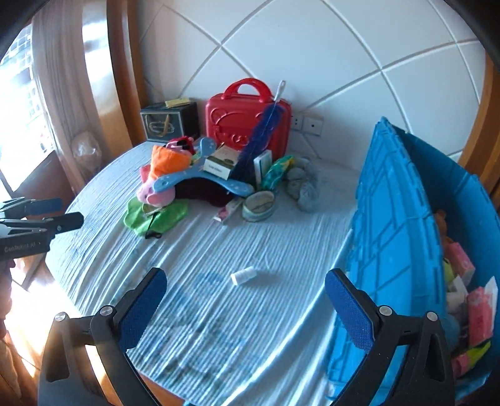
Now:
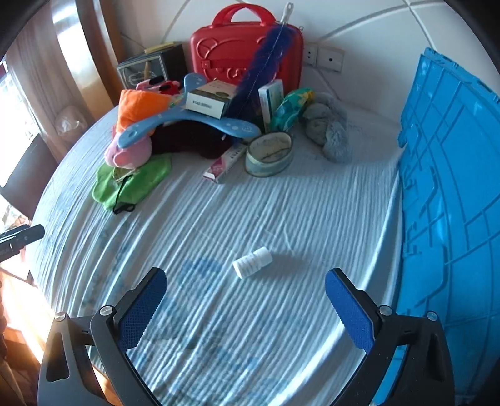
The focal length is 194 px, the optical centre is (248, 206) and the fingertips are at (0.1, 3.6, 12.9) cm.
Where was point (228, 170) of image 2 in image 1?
[230, 216]
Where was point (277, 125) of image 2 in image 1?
[265, 185]
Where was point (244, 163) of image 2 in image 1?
[241, 212]
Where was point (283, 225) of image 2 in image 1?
[265, 254]
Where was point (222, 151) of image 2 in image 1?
[226, 202]
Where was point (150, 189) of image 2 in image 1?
[174, 224]
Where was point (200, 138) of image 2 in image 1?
[210, 191]
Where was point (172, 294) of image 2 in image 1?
[189, 295]
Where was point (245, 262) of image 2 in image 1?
[239, 274]
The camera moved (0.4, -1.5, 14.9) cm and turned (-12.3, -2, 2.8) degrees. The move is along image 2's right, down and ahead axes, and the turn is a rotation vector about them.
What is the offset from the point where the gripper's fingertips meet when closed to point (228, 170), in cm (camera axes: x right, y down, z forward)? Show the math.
Match in image 1: (230, 216)
Lens distortion: small
With the camera's turn undone = (230, 216) rotated by (12.3, 2, -2.8) degrees = (236, 175)
Parallax in x = 236 − 228 = 8 px, too small to triangulate
Estimated depth ≈ 31.9 cm
Right of the camera = (x − centre x) × depth ÷ focal length = (228 − 248) × 31.9 ÷ 194 = -3.3 cm
Down from the camera = (y − centre y) × depth ÷ focal length = (170 − 206) × 31.9 ÷ 194 = -5.9 cm
Offset = (right, down, depth) − fingertips = (-3.3, -5.9, 31.9) − (0.1, 3.6, 12.9) = (-3.4, -9.5, 19.0) cm
Between the fingers? no
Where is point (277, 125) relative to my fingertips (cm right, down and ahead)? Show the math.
Match in image 1: (265, 185)
Lens distortion: too large to triangulate
Estimated depth ≈ 31.3 cm
Right of the camera ≈ 5.0 cm
Down from the camera ≈ -14.1 cm
Offset = (right, down, depth) − fingertips = (5.0, -14.1, 31.3) − (0.1, 3.6, 12.9) = (4.9, -17.7, 18.4) cm
Between the fingers? no
